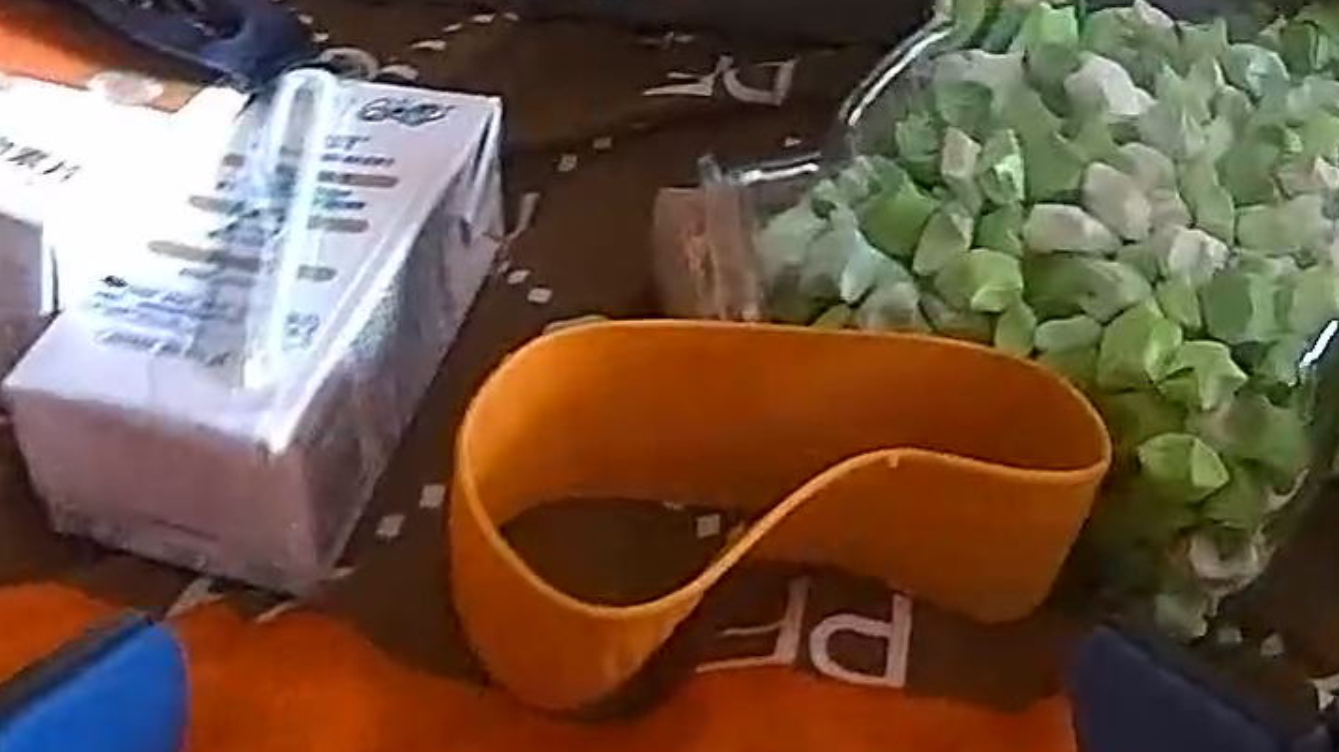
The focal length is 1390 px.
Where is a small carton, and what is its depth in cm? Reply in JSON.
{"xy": [233, 370], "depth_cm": 21.8}
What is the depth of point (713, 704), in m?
0.20
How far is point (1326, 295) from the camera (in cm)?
19.9
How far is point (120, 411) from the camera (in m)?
0.21
